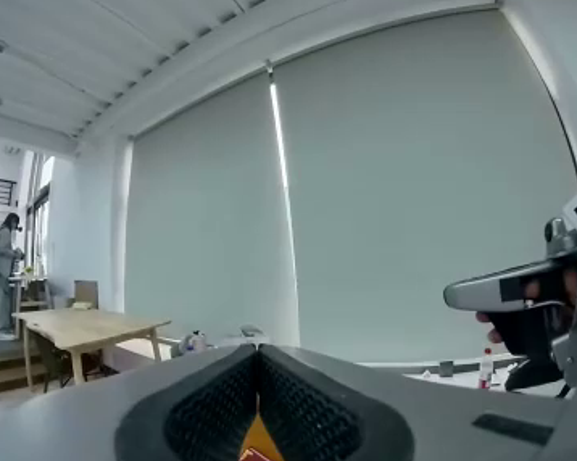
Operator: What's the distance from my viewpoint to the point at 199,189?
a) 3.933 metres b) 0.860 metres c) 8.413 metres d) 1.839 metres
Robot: d)
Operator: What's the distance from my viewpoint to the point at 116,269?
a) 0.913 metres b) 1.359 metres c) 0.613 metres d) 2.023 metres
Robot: d)
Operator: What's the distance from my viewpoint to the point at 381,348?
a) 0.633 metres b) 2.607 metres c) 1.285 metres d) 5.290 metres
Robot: c)
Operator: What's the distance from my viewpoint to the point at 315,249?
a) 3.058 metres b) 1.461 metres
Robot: b)
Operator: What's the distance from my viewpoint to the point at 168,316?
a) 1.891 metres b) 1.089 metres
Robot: a)
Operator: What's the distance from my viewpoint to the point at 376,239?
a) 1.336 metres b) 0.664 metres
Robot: a)
